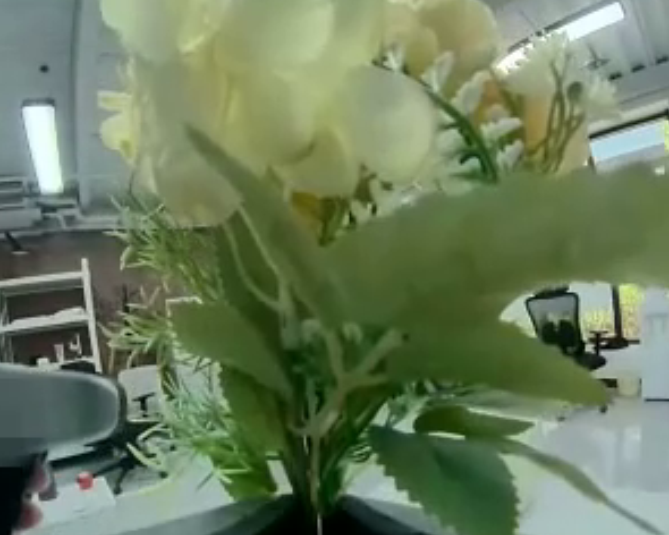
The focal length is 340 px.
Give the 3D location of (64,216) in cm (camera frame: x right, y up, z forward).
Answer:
(-283.7, 64.9, 309.1)

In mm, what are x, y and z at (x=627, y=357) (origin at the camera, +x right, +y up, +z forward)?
(2634, -688, 2470)

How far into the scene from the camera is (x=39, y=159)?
1.941 metres

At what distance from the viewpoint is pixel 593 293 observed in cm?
300.8

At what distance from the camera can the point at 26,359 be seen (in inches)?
99.96

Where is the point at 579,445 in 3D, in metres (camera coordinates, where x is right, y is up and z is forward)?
(1.607, -1.077, 1.746)

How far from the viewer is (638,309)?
261.8 cm

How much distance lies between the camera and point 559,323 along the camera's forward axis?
267.3cm

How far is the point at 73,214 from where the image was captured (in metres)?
3.138

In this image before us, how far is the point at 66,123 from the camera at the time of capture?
2202 mm

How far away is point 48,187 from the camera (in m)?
2.281

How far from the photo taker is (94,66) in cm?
161.5
